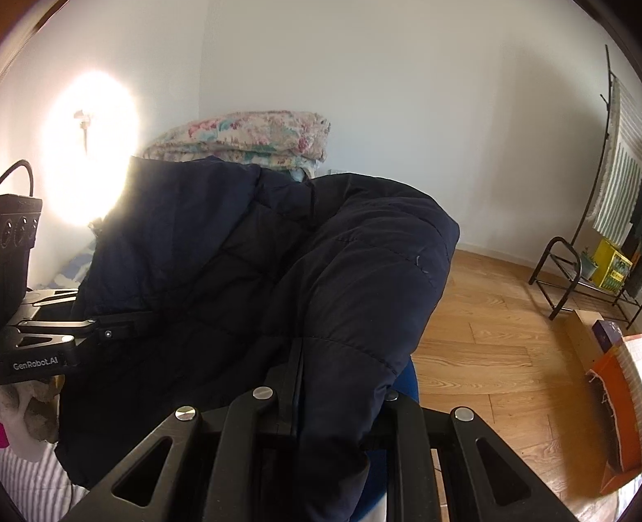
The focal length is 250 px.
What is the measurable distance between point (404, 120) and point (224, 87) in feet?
3.344

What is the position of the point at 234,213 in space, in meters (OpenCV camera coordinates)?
(-0.066, -0.037, 0.185)

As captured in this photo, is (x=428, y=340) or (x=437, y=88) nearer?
(x=428, y=340)

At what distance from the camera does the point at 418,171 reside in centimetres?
133.7

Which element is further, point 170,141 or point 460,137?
point 460,137

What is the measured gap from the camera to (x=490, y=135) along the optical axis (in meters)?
1.143

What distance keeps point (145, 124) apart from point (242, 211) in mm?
1049

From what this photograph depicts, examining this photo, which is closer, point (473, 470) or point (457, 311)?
point (473, 470)

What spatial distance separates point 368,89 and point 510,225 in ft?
4.087

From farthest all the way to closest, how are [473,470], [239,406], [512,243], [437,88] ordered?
[512,243]
[437,88]
[239,406]
[473,470]

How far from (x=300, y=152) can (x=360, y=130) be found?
66.3cm

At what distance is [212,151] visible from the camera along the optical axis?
802mm

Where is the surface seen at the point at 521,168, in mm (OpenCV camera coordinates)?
(1309, -640, 1195)

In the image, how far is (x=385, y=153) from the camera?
1302 millimetres

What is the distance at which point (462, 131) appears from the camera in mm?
1168

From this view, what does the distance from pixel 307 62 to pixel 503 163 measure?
4.301 ft

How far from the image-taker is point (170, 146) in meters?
0.806

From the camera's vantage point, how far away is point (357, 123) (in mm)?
1226

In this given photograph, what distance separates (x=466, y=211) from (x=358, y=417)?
5.517 ft

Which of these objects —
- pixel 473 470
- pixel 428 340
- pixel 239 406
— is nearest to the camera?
pixel 473 470

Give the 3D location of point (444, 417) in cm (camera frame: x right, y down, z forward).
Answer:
(4.0, 5.0, 6.3)

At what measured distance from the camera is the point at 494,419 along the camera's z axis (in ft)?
1.698

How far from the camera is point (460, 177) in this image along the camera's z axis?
4.322 ft
